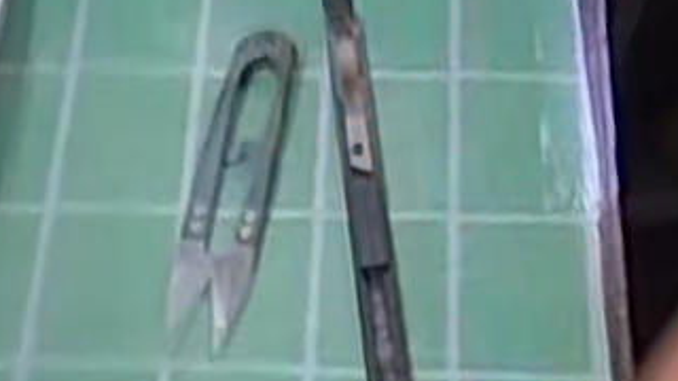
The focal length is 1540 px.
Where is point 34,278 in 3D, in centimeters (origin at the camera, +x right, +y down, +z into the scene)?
(-8.5, 2.4, 43.3)

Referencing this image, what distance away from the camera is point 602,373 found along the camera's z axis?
41.3cm

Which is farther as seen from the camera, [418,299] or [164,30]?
[164,30]

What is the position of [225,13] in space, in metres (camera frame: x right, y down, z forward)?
(-0.035, -0.054, 0.471)

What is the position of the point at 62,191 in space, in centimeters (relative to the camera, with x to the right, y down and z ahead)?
(-8.0, 0.0, 44.5)

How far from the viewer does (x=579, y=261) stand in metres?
0.429

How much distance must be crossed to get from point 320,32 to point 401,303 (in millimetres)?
92

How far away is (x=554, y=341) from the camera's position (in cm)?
41.8

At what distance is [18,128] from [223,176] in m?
0.066

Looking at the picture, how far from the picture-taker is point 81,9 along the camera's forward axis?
18.71 inches

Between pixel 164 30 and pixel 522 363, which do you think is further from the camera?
pixel 164 30

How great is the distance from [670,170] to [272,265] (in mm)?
250

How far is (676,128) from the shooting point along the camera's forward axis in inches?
24.52

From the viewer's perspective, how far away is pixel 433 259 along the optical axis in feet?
1.415

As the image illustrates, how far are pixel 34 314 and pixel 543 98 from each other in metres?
0.159

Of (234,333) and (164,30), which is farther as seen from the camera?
(164,30)

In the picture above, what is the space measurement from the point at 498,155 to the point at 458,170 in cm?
1.3

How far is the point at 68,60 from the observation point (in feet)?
1.535

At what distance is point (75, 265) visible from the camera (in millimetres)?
435

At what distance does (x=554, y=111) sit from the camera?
0.453 m

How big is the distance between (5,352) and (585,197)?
16.7 centimetres
